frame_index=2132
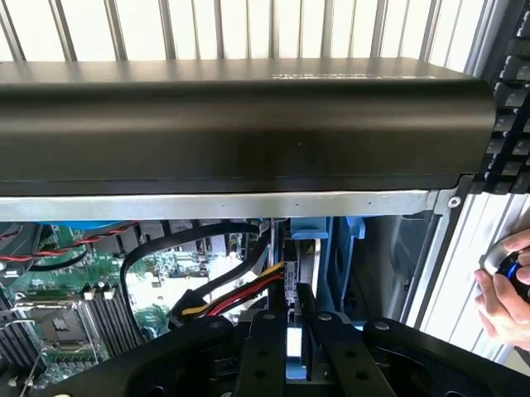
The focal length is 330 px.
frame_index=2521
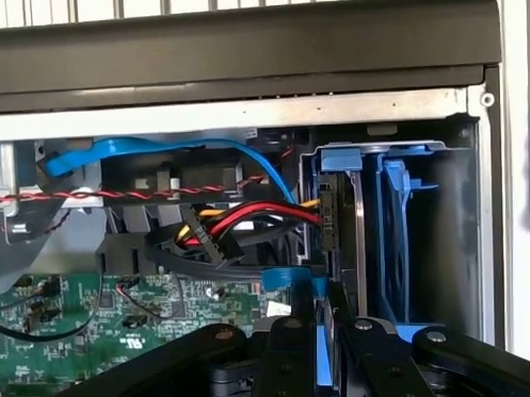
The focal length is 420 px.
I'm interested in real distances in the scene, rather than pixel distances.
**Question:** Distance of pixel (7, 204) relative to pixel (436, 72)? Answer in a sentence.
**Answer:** distance from pixel (436, 72) to pixel (7, 204) is roughly 7.3 inches

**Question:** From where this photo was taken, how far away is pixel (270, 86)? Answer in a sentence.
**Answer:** Looking through the camera, pixel (270, 86) is about 6.2 inches away.

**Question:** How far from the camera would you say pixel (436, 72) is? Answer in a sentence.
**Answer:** Judging by eye, pixel (436, 72) is 5.8 inches from the camera.

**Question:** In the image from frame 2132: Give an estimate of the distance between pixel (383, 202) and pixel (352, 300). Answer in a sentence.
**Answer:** distance from pixel (383, 202) to pixel (352, 300) is roughly 4.6 inches

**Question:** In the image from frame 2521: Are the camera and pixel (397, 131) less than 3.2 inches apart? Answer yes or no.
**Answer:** no

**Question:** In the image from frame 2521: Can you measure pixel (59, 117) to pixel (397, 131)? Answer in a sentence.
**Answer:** The 3D distance between pixel (59, 117) and pixel (397, 131) comes to 5.4 inches.

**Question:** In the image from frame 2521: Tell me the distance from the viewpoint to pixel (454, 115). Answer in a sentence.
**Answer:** Pixel (454, 115) sits 6.0 inches from the camera.

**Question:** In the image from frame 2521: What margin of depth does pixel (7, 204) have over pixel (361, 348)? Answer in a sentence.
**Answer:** From the camera, pixel (7, 204) is more distant than pixel (361, 348) by 3.6 inches.

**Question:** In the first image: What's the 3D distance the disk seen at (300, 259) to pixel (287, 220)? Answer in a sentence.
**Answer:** The disk seen at (300, 259) and pixel (287, 220) sit about 0.9 inches from each other.

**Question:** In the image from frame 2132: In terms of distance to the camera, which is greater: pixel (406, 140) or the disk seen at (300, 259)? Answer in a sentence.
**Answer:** Between pixel (406, 140) and the disk seen at (300, 259), the one lying at greater depth is the disk seen at (300, 259).

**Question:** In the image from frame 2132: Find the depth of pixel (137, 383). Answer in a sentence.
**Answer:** The camera sees pixel (137, 383) at a depth of 3.0 inches.

